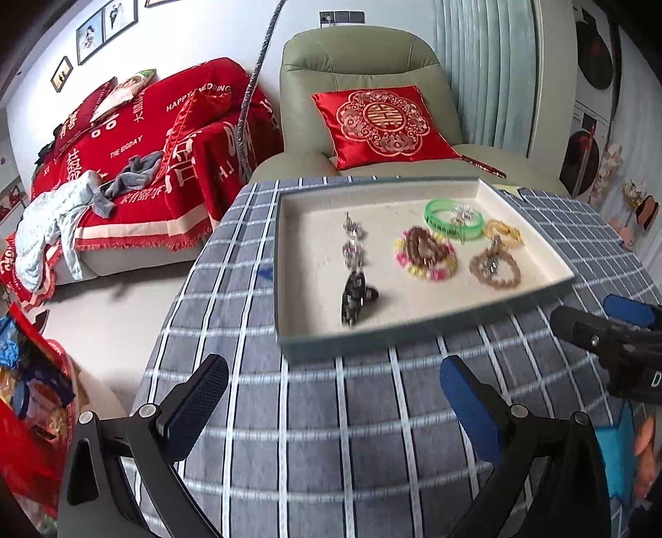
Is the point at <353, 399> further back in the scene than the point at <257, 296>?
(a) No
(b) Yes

a

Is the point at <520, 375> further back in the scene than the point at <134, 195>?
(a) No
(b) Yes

a

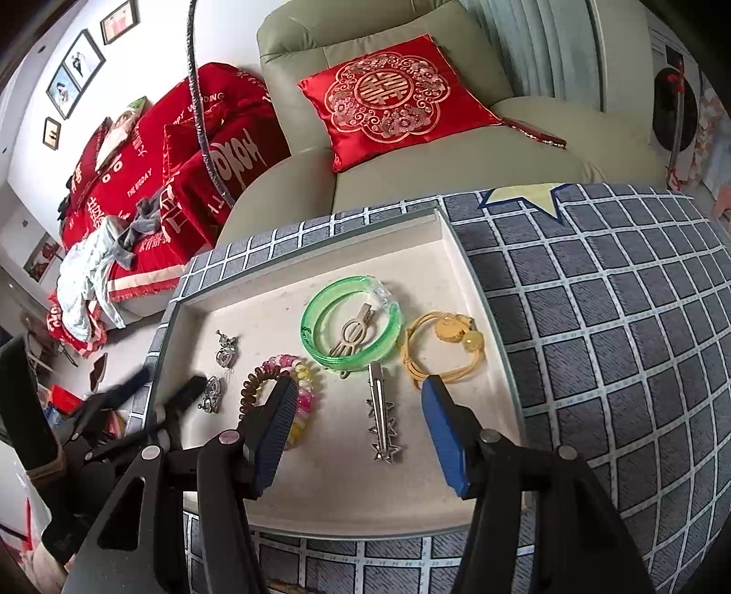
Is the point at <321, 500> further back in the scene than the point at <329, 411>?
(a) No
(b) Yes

a

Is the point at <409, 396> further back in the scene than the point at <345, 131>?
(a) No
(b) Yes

a

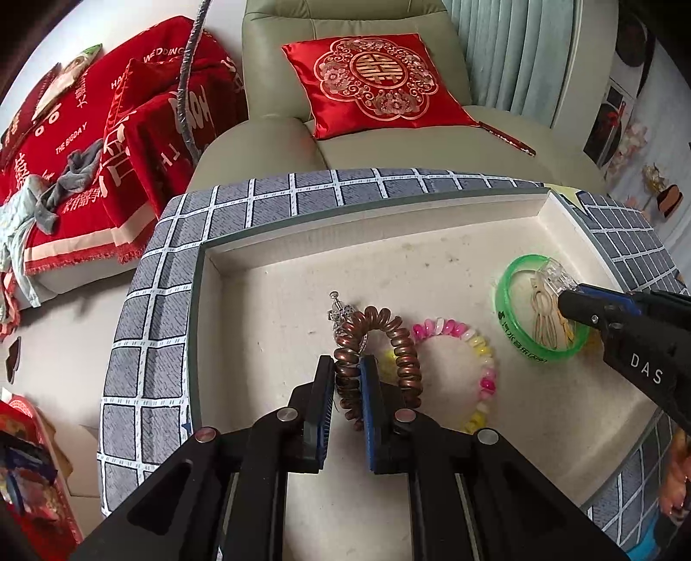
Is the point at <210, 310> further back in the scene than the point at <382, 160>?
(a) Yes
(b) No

b

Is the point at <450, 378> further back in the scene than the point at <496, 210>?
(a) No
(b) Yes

a

